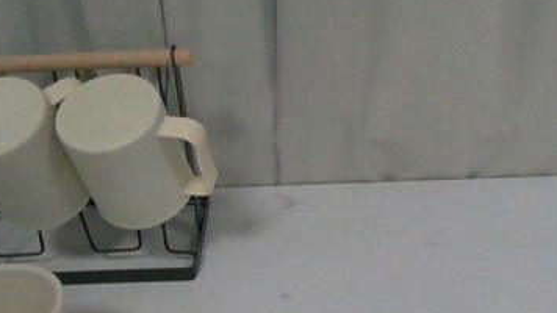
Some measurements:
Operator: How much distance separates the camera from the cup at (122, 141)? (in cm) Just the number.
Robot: 42
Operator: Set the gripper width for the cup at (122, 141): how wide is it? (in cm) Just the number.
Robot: 8
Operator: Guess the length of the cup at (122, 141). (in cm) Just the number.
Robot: 12
